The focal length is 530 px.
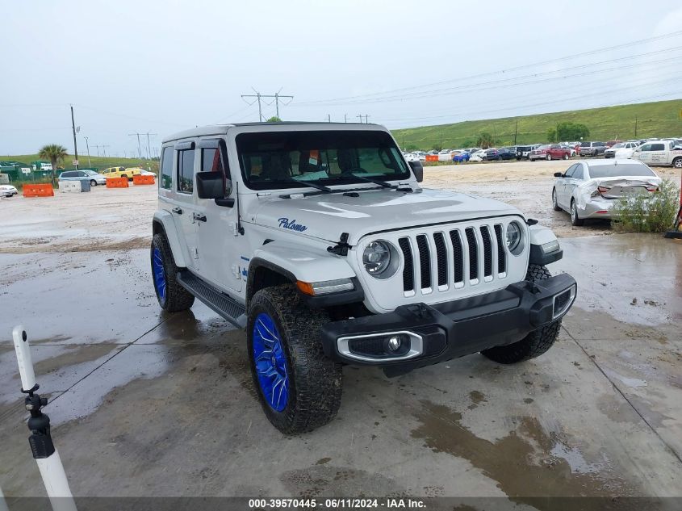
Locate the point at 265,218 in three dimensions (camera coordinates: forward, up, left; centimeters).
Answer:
(377, 26, 53)

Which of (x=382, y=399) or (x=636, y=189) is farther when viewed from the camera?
(x=636, y=189)

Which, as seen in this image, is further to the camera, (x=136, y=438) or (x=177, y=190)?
(x=177, y=190)

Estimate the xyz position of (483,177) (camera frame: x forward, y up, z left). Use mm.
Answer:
(29484, 4328, -7898)

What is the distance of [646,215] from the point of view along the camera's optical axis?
963 cm

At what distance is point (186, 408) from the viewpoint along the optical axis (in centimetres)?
382

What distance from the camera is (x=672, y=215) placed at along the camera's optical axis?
9.48 meters

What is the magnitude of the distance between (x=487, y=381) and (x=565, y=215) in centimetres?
1026

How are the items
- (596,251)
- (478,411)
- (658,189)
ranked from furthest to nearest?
1. (658,189)
2. (596,251)
3. (478,411)

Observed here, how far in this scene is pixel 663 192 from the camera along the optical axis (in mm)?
9609

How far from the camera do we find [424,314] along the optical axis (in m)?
2.92

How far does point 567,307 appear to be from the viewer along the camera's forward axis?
139 inches

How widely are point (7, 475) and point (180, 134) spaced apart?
136 inches

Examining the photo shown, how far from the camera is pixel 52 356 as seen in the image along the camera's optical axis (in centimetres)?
502

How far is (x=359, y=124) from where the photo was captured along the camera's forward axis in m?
4.87

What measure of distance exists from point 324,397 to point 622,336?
3163 mm

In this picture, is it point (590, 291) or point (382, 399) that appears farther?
point (590, 291)

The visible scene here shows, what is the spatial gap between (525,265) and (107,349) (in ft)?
12.8

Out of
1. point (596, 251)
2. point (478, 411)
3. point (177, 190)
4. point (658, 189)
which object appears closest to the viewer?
point (478, 411)

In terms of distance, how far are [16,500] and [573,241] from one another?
869 centimetres

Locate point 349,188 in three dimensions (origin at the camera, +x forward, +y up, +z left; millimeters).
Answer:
(4359, 548, -66)

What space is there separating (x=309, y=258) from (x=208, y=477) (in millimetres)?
1348

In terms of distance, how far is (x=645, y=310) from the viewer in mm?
5492
